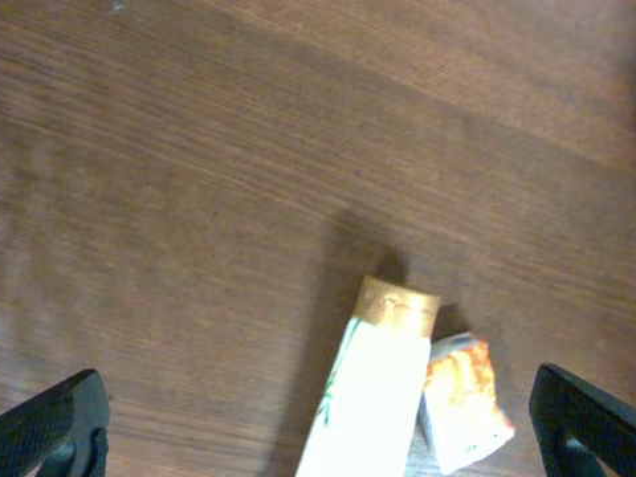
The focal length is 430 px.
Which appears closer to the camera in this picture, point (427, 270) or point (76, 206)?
point (76, 206)

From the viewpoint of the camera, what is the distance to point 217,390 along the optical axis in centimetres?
27.1

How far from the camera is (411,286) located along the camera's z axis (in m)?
0.29

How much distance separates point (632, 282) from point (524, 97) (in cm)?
16.3

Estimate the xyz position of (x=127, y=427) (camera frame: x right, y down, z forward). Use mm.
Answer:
(-117, 116, 263)

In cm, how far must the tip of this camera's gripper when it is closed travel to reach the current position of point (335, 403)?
16.8

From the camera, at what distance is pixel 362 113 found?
28.1 cm

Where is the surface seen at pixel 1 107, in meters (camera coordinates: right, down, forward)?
(-0.181, -0.075, 0.246)

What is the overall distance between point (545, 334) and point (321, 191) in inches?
7.59

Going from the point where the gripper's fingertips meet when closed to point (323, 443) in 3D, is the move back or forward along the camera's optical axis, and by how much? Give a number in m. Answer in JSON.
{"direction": "forward", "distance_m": 0.154}

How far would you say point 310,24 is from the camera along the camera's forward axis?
27.3cm

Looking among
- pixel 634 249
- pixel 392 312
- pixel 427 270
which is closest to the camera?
pixel 392 312

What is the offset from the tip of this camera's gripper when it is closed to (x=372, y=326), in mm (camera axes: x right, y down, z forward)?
(32, 17, 152)

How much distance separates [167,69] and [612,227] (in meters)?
0.33

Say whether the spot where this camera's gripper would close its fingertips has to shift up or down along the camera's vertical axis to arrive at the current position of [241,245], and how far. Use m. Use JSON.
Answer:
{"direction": "up", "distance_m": 0.029}

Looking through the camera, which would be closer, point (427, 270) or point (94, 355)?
point (94, 355)

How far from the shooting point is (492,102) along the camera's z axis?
0.968 feet

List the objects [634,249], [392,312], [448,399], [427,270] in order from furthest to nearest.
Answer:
1. [634,249]
2. [427,270]
3. [448,399]
4. [392,312]

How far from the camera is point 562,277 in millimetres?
308

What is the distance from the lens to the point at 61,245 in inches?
9.99

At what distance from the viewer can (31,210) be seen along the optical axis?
250 millimetres

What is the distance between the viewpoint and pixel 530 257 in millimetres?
304

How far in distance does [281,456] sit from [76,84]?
263mm

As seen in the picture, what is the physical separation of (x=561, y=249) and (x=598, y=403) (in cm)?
26.4

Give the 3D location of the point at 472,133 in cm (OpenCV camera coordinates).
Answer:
(10.6, -7.2, 29.3)

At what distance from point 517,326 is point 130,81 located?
0.991 feet

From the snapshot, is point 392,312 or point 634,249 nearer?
point 392,312
